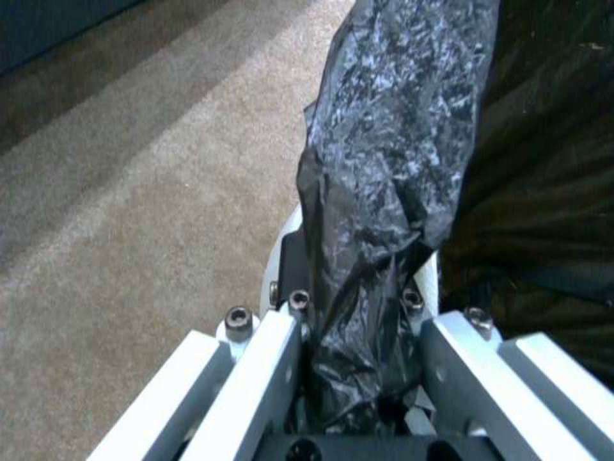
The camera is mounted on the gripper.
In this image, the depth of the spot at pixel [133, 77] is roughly 56.5 cm.
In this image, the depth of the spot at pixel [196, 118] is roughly 56.2 cm.
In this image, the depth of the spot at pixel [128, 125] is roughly 52.1 cm.
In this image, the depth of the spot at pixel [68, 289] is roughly 40.2 cm.
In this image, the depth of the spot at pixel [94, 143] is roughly 49.4 cm.
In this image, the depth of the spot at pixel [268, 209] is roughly 52.0 cm.
